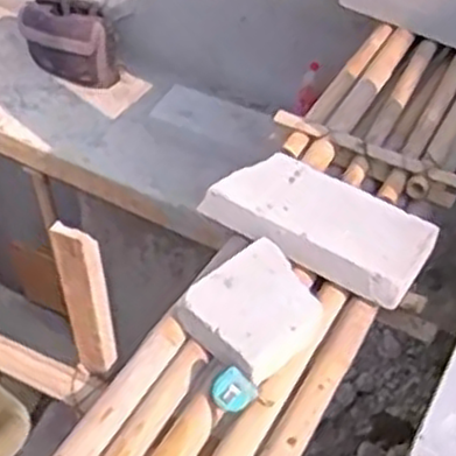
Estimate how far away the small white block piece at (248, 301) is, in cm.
150.9
